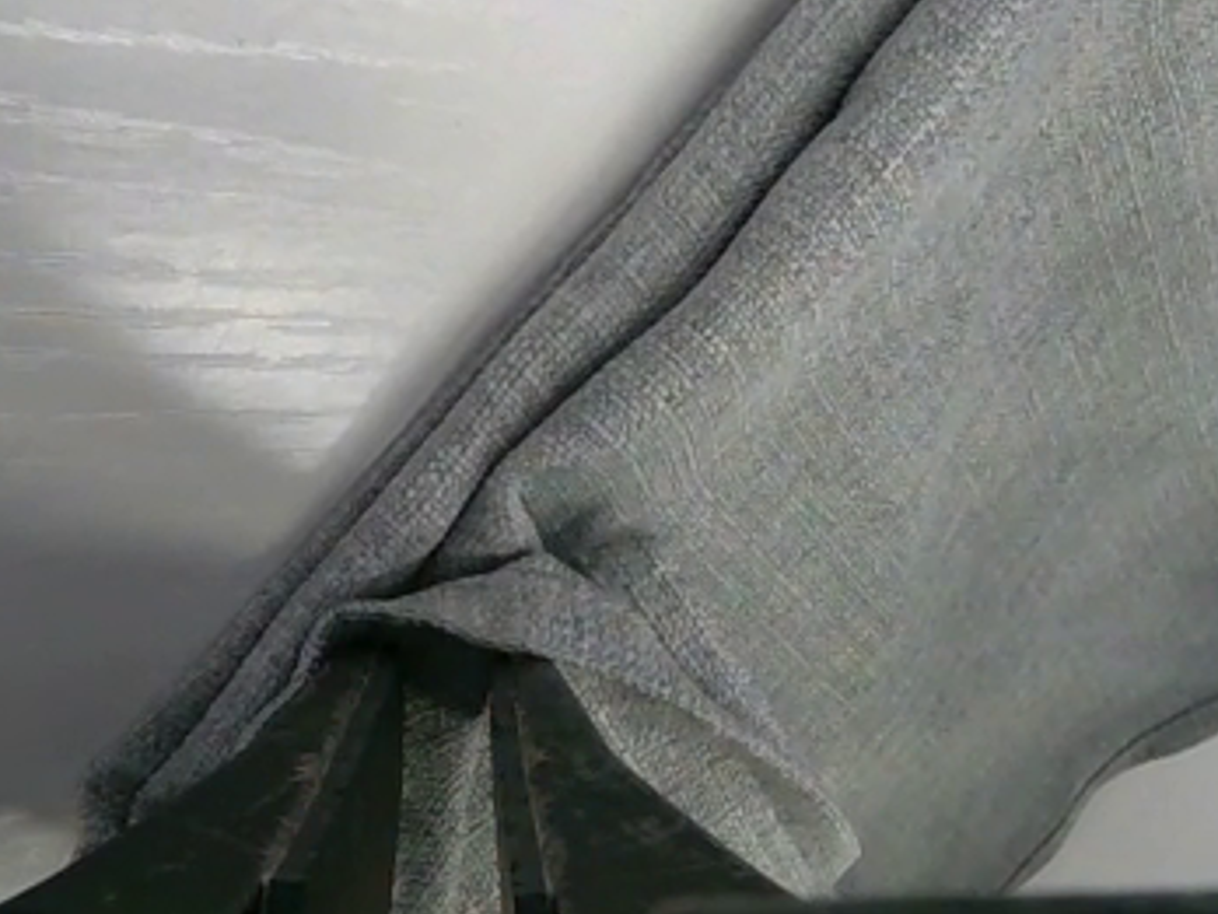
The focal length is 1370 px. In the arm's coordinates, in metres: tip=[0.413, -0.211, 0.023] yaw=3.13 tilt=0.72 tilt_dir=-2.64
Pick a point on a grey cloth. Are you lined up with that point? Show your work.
Grey cloth: at (880, 467)
Going straight down, the gripper lands at: (439, 666)
Error right in the picture ≈ 0.082 m
Error up in the picture ≈ -0.007 m (measured parallel to the ground, though from here the point appears above the landing spot)
Picture right, in the arm's axes = (cos(yaw), sin(yaw)) = (cos(3.13), sin(3.13)) = (-1.000, 0.012)
Picture up, in the arm's axes = (-sin(yaw), cos(yaw)) = (-0.012, -1.000)
Move = error right × picture right + error up × picture up = 0.082 × (-1.000, 0.012) + (-0.007) × (-0.012, -1.000) = (-0.082, 0.008) m
Goal = tip + move = (0.413, -0.211) + (-0.082, 0.008) = (0.331, -0.203) m
Distance to move = √((-0.082)² + 0.008²) = 0.082 m
Lined up (within 0.02 m)? 0.082 ≥ 0.02, so no
